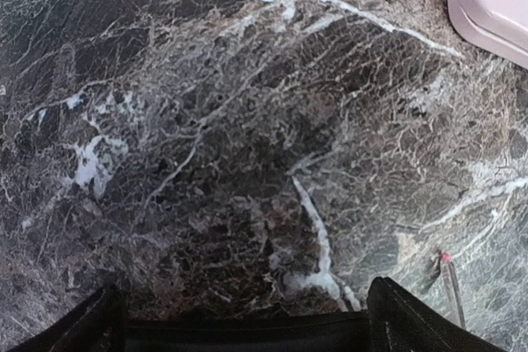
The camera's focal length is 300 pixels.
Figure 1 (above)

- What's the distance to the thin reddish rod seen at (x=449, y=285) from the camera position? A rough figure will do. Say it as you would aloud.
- Eleven centimetres
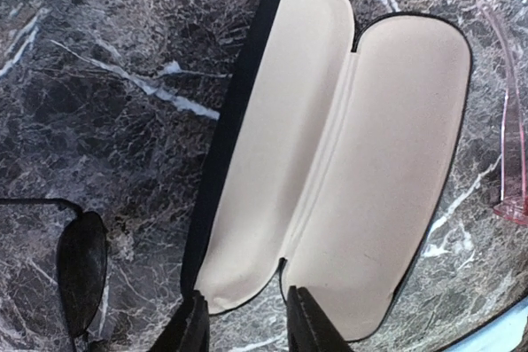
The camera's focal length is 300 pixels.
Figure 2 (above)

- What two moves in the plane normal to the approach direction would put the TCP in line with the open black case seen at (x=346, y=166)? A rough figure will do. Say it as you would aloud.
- Right five centimetres; up two centimetres
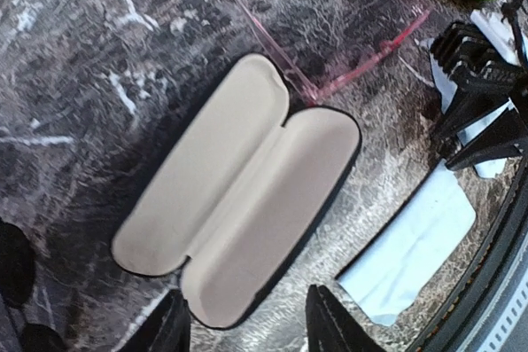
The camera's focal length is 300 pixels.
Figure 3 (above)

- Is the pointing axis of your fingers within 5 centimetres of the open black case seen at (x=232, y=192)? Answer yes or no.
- Yes
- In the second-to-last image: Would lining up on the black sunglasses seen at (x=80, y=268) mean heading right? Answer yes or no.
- No
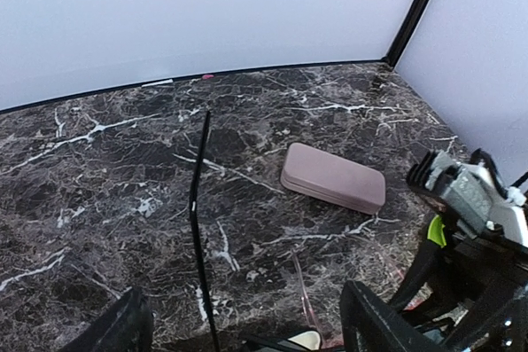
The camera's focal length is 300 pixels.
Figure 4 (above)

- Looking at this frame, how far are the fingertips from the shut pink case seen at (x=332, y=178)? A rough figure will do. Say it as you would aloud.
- Thirty-six centimetres
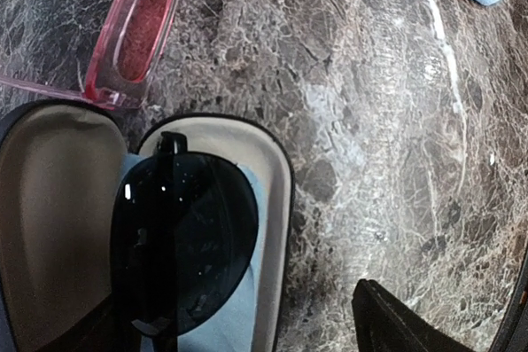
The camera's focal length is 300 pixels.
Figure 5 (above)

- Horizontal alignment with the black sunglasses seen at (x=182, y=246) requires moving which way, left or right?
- Left
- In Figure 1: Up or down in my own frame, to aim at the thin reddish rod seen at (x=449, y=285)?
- Down
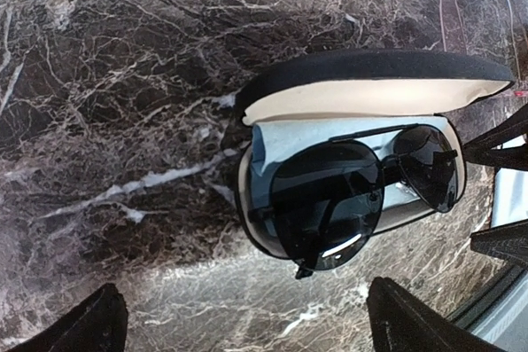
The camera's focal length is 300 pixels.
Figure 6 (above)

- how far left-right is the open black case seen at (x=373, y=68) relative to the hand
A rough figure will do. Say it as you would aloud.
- Right four centimetres
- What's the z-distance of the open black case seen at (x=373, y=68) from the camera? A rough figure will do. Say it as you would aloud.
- Nine centimetres
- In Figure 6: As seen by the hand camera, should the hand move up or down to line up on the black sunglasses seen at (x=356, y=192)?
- Up
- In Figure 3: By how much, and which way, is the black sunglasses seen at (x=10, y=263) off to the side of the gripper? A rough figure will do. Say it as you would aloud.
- Left nineteen centimetres
